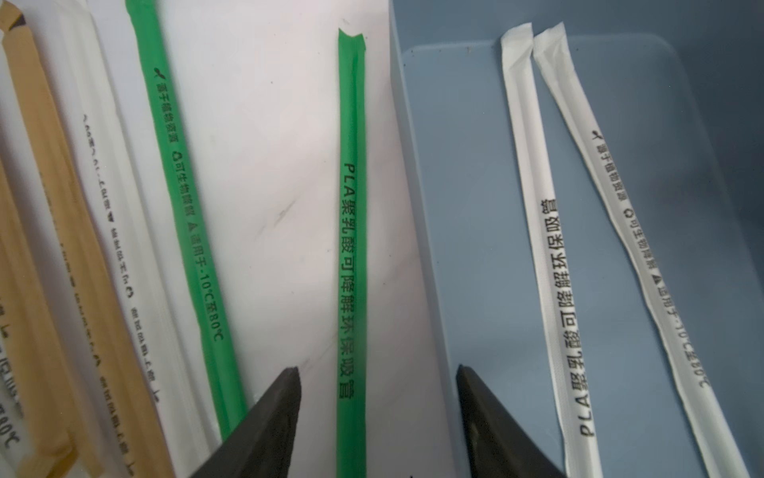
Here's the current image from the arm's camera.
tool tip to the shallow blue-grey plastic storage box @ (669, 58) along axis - 0.11 m.
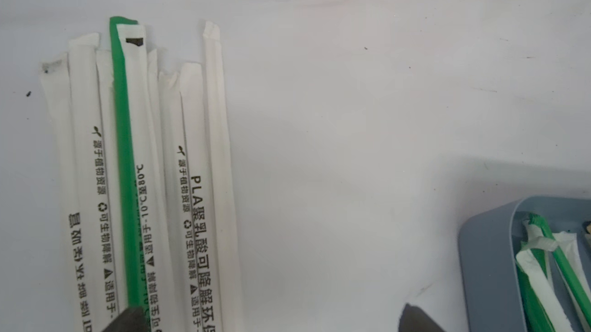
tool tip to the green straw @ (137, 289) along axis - 0.04 m.
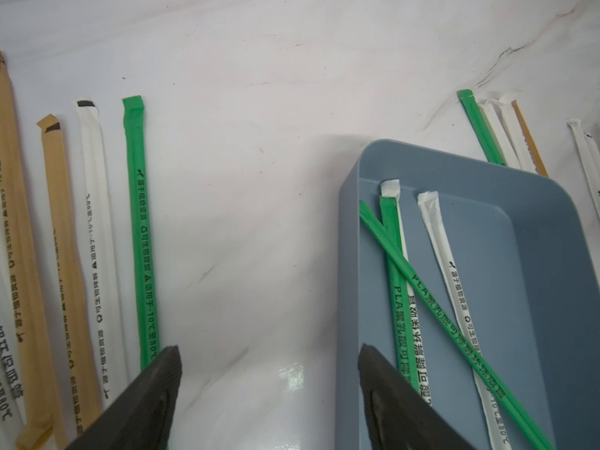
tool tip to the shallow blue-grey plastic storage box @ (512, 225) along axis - 0.14 m.
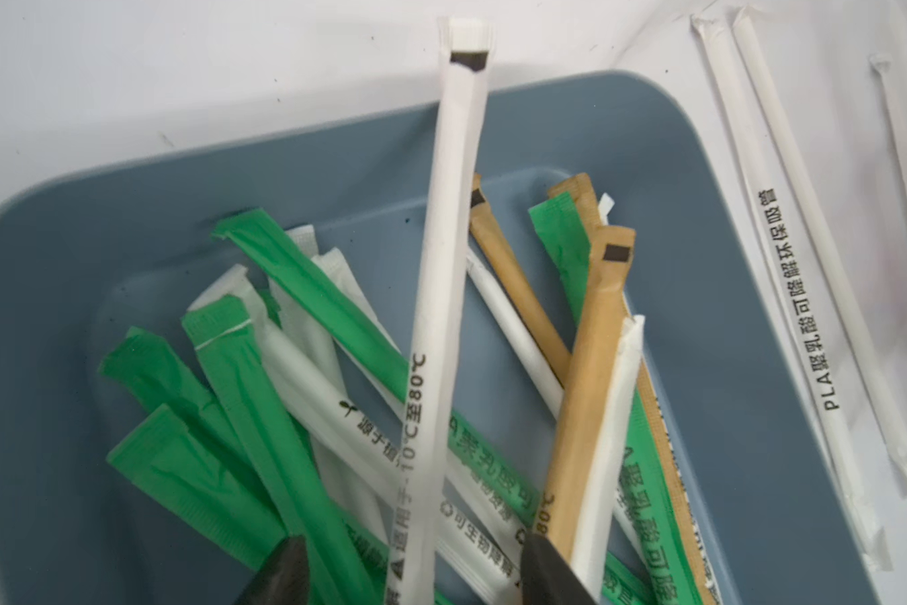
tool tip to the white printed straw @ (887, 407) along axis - 0.10 m.
